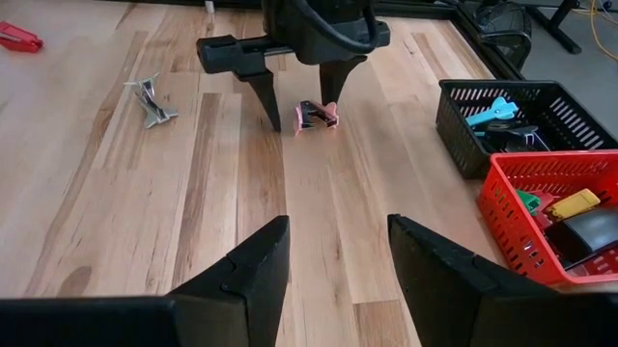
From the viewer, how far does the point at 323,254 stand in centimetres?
25.7

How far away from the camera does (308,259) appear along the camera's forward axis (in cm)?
25.3

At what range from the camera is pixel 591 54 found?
7.617ft

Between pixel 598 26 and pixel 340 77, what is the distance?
3.541m

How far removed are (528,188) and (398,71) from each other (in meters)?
0.226

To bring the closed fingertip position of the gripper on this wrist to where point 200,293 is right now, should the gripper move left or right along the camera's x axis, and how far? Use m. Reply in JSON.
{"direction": "left", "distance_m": 0.032}

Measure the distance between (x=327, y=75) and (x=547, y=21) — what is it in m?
3.091

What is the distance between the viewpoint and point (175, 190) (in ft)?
0.920

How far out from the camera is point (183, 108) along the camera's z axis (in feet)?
1.135

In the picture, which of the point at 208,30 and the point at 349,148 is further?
the point at 208,30

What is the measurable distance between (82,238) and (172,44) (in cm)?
28.6

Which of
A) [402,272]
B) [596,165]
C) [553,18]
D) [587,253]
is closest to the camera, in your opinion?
[402,272]

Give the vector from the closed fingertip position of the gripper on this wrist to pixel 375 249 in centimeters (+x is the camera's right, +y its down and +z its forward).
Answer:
(4.1, 4.5, 15.6)

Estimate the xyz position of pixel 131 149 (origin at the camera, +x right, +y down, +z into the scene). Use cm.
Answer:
(-17.7, -2.3, 30.3)

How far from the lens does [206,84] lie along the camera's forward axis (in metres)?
0.376

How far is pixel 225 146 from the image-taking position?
0.318 m

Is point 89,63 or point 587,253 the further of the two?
point 89,63

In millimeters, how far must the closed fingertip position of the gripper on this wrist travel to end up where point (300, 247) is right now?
157

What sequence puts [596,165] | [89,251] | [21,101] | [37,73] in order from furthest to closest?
1. [37,73]
2. [21,101]
3. [596,165]
4. [89,251]

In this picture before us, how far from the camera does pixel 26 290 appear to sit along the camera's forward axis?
0.217 meters

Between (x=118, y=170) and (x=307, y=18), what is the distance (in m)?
0.215

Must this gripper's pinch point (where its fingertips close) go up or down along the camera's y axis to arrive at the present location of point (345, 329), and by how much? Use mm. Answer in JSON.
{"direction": "down", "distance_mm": 93}

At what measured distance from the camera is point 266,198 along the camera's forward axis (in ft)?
0.936

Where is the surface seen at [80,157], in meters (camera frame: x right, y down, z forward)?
(-0.219, -0.015, 0.291)

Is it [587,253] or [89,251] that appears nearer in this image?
[587,253]

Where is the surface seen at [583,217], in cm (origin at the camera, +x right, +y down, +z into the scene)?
(20.3, 3.3, 23.5)

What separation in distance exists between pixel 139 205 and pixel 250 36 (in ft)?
0.984
